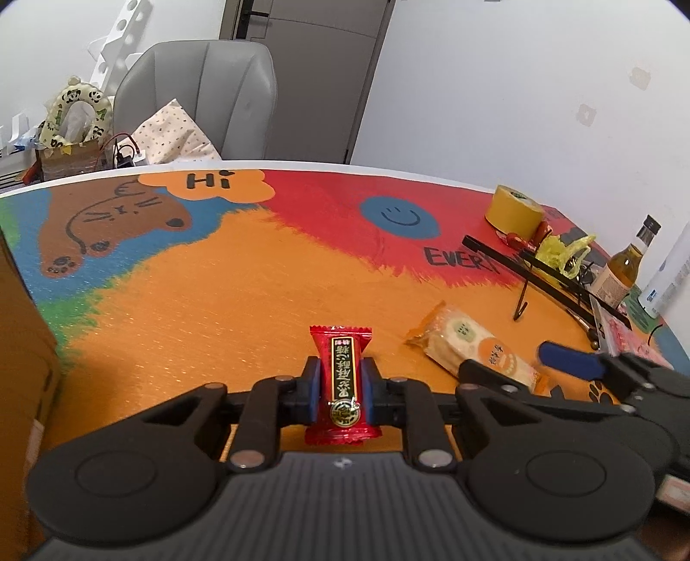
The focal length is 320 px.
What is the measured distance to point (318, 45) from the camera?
4.513 feet

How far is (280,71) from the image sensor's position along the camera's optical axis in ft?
4.702

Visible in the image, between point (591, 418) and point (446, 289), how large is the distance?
7.40 inches

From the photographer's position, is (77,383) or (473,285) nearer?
(77,383)

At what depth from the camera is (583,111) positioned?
54.7 cm

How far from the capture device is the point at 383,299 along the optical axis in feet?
0.808

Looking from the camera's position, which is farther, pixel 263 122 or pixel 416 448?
pixel 263 122

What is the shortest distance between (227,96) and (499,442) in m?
0.958

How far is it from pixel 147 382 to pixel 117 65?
175.8 cm

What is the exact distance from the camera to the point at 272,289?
228 millimetres

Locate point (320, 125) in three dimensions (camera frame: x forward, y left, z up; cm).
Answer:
(174.3, 12.5, 97.1)

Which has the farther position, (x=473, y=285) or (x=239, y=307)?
(x=473, y=285)

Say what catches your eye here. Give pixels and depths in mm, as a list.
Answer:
- red candy (343, 384): 131 mm
- table (216, 302): 207 mm

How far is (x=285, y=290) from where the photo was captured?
230 mm

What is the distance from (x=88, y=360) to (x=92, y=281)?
74 millimetres

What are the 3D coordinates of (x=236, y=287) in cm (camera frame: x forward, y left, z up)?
(22.2, 7.5, 0.1)

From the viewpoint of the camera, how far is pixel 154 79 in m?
0.640

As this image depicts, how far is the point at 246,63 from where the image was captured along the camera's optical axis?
0.699 metres
